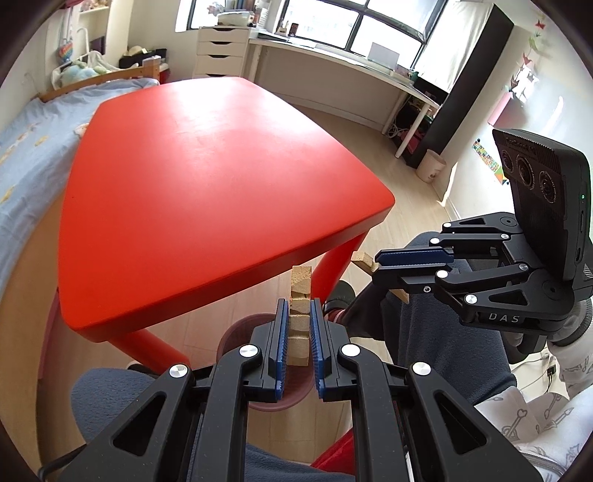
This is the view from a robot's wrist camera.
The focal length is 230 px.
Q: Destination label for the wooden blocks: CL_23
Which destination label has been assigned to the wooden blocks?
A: CL_23
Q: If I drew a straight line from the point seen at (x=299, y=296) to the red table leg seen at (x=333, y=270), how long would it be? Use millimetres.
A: 425 mm
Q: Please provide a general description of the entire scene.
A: A red table with rounded corners stands in a bright room, with a bed on the left and a white desk beneath the windows in the background. In the foreground, a black gripper with blue-edged fingers is positioned at small wooden blocks above a round bin. A second black gripper device is visible on the right, near a person's leg.
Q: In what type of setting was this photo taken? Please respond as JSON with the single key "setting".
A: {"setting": "indoor room"}
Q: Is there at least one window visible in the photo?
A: Yes, there is.
